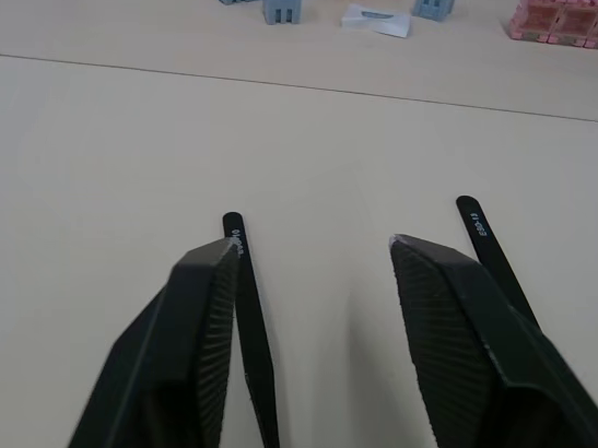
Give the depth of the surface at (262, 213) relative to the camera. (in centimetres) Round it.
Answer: 18cm.
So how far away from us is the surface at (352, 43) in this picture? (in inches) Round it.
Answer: 12in.
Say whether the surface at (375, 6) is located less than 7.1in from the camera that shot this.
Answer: No.
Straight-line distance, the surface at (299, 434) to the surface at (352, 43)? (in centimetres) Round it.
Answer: 27cm.
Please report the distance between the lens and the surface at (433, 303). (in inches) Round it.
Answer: 3in.
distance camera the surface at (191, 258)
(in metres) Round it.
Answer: 0.08m.
